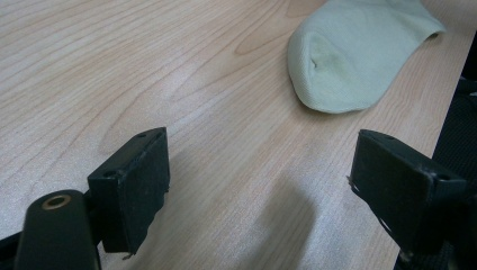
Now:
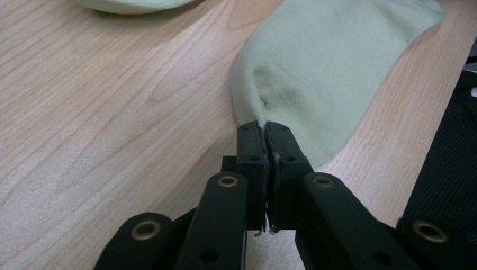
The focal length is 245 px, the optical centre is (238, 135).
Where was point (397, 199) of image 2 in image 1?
[426, 146]
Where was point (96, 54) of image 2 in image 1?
[193, 18]
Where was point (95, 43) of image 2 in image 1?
[192, 11]
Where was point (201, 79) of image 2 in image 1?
[271, 45]
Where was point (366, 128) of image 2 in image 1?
[395, 95]
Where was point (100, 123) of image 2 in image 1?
[200, 61]
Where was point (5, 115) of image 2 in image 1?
[131, 47]
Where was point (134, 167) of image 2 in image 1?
[227, 93]
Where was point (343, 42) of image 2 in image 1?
[373, 34]
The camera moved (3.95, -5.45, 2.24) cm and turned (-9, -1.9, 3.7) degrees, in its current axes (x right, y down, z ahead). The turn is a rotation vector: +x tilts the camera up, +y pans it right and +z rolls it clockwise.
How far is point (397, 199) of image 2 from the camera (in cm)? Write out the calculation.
Same point in image 1: (426, 146)
Lens distortion: small
Without the rotation = (426, 146) rotated by (9, 1.9, -3.7) degrees = (440, 94)
Parallax in y = 94 - 199 = -105 px
Pixels from centre = 94 - 135 = -41 px
Depth = (focal length × move down - pixels from centre × move ahead) / parallax = (245 × (-5.45) - (-41) × 2.24) / (-105) = (-1335.25 - (-91.84)) / (-105) = -1243.41 / (-105) = 11.8 cm
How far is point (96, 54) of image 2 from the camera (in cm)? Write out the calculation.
Same point in image 1: (193, 18)
Lens distortion: small
Without the rotation = (193, 18) rotated by (9, 1.9, -3.7) degrees = (188, -29)
Parallax in x = 188 - 96 = 92 px
Pixels from centre = 188 - 238 = -50 px
Depth = (focal length × move right - pixels from centre × move ahead) / parallax = (245 × 3.95 - (-50) × 2.24) / 92 = (967.75 - (-112)) / 92 = 1079.75 / 92 = 11.7 cm
